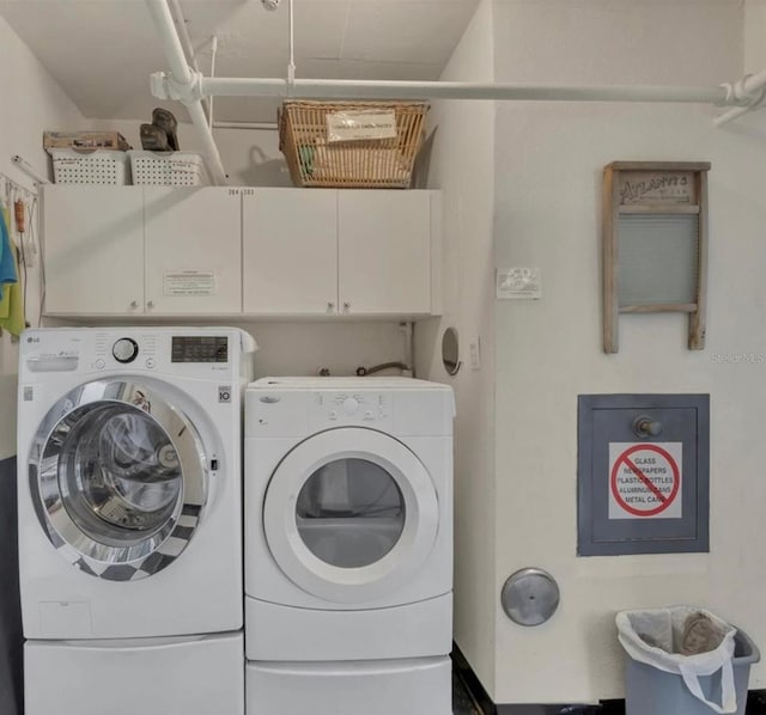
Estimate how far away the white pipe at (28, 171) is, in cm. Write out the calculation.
Edges: (12, 155), (46, 184)
True size ≈ 16.8 cm
Size in the image = √((46 - 12)² + (184 - 155)²) = 45 px
Focal length ≈ 570 px
Depth = focal length · true size / size in the image = 570 · 16.8 / 45 = 212.8 cm
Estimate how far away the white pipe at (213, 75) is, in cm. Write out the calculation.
Edges: (214, 35), (210, 127)
True size ≈ 36.0 cm
Size in the image = √((214 - 210)² + (127 - 35)²) = 92 px
Depth = focal length · true size / size in the image = 570 · 36.0 / 92 = 223.0 cm
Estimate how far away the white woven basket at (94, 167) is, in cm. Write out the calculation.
Edges: (51, 166), (129, 168)
True size ≈ 32.2 cm
Size in the image = √((129 - 51)² + (168 - 166)²) = 78 px
Depth = focal length · true size / size in the image = 570 · 32.2 / 78 = 235.3 cm
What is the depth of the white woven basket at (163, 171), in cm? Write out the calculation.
Edges: (129, 168), (205, 169)
True size ≈ 31.6 cm
Size in the image = √((205 - 129)² + (169 - 168)²) = 76 px
Depth = focal length · true size / size in the image = 570 · 31.6 / 76 = 237.0 cm
